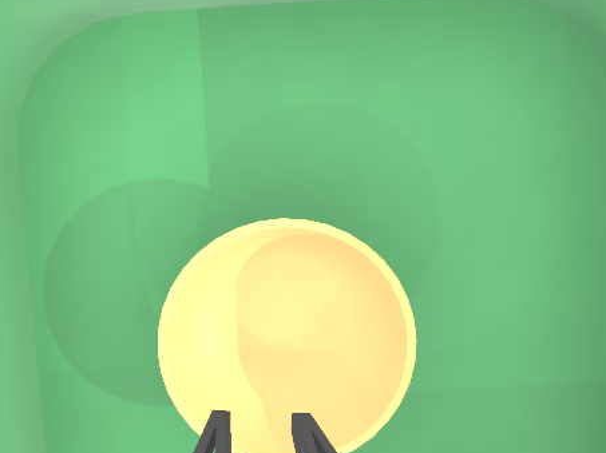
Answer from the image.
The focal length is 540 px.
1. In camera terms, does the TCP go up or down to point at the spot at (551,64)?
up
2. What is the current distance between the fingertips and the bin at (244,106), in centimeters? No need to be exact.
11 cm
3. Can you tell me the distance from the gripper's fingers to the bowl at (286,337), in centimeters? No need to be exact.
8 cm
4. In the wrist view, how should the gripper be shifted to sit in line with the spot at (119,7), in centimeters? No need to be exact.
left: 5 cm, up: 11 cm
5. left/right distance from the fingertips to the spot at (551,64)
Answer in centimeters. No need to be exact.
right: 11 cm
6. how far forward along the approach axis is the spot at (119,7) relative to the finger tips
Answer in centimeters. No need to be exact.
7 cm
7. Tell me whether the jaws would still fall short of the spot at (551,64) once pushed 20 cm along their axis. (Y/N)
N
